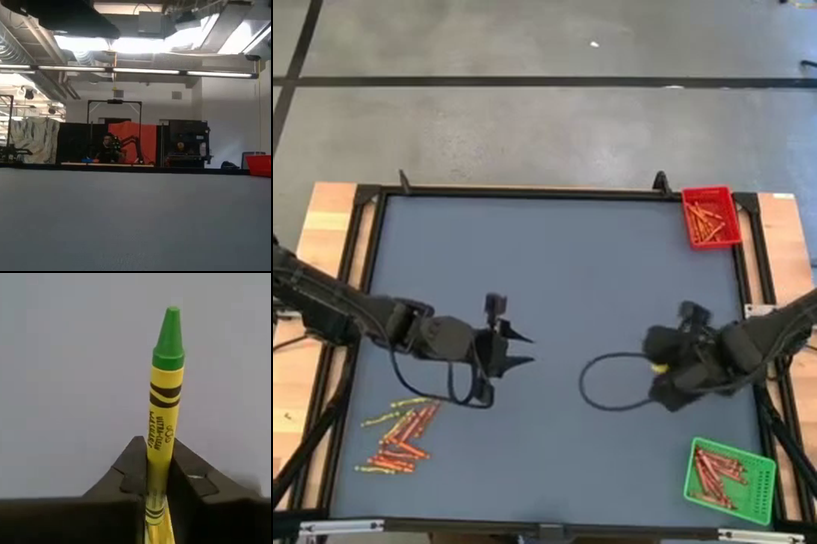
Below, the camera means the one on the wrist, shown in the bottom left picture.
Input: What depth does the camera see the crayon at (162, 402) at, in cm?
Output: 7.0 centimeters
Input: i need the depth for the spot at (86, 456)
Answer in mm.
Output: 232 millimeters
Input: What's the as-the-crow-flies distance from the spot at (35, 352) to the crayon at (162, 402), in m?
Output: 0.197 meters
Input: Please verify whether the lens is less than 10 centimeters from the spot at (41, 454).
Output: no
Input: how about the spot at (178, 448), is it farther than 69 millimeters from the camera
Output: yes
